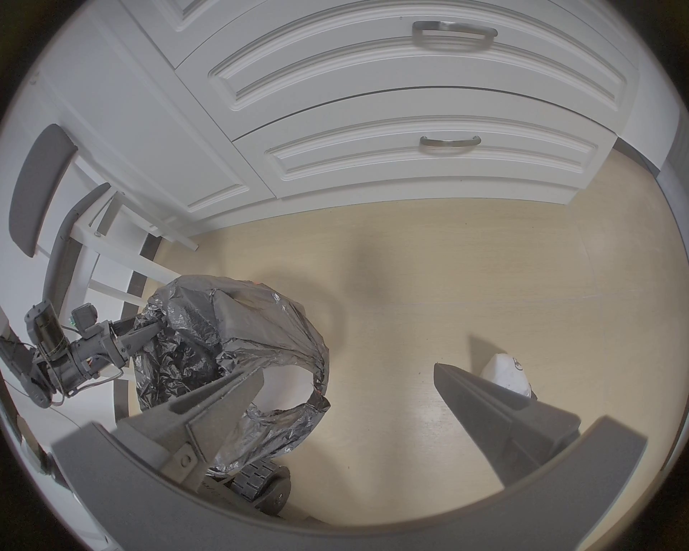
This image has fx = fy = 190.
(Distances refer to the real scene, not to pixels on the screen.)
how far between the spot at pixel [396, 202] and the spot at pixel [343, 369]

40.0 centimeters

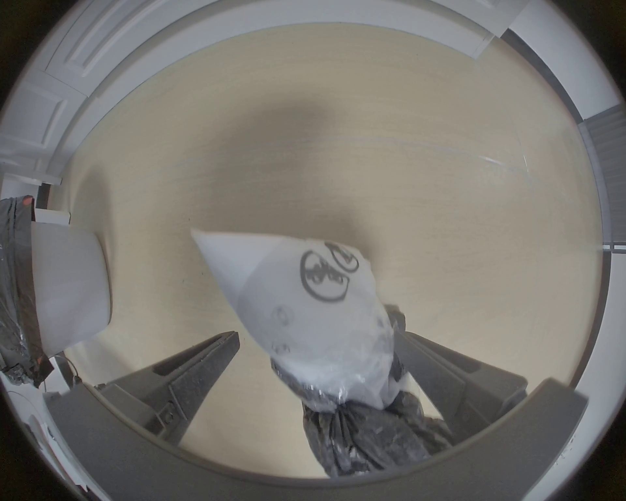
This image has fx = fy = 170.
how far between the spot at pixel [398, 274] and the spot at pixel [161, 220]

25.1 centimeters

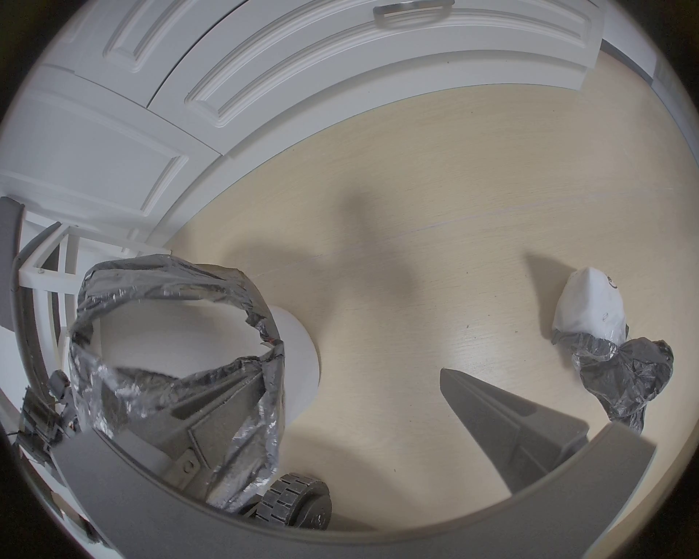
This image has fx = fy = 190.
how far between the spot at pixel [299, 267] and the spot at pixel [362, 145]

22.7 centimeters

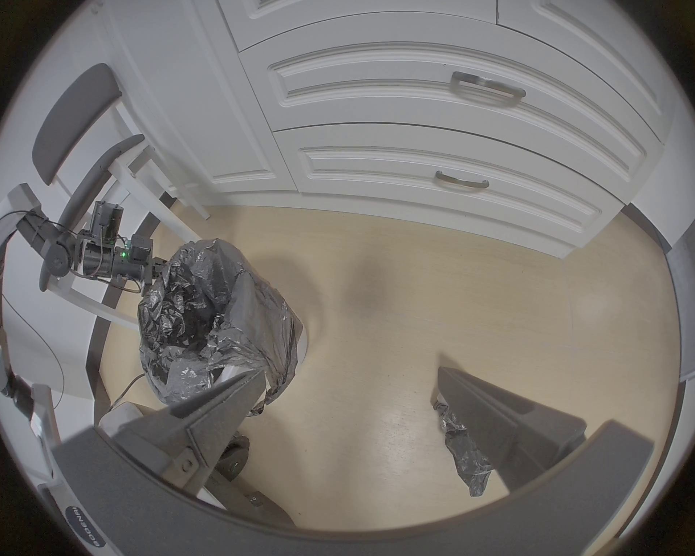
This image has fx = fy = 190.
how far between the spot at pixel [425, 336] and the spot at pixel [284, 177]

52.0 centimeters

